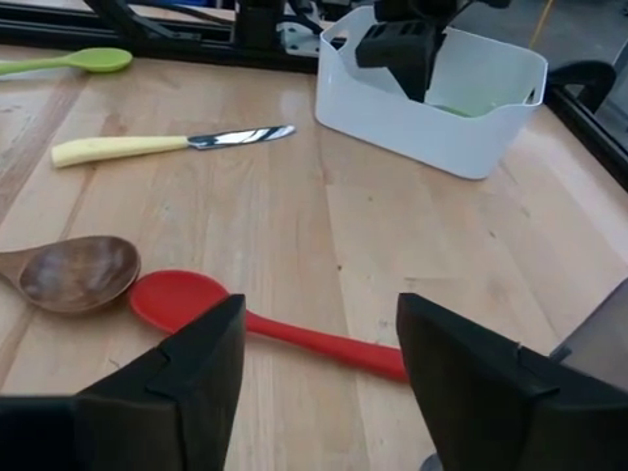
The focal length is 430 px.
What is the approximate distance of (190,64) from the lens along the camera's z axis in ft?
1.58

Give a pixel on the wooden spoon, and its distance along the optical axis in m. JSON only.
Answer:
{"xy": [56, 267], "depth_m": 0.240}

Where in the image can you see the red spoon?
(253, 321)

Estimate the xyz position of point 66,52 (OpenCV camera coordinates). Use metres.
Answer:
(-0.278, -0.205, 0.452)

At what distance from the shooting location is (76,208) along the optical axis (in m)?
0.30

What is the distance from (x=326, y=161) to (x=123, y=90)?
8.76 inches

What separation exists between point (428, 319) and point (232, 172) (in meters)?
0.29

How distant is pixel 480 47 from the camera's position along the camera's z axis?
44.6 centimetres

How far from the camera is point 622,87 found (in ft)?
9.53

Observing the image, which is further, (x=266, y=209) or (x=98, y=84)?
(x=98, y=84)

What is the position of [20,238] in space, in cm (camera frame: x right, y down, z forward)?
(-19.8, 0.2, 26.9)

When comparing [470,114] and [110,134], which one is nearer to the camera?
[110,134]

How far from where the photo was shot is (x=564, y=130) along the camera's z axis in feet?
1.67

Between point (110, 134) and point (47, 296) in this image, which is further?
point (110, 134)

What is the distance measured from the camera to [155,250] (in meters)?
0.28

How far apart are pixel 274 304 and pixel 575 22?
14.706ft

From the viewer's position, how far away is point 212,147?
37.3 cm

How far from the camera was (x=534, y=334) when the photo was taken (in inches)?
11.37

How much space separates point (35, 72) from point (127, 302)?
32.3 centimetres
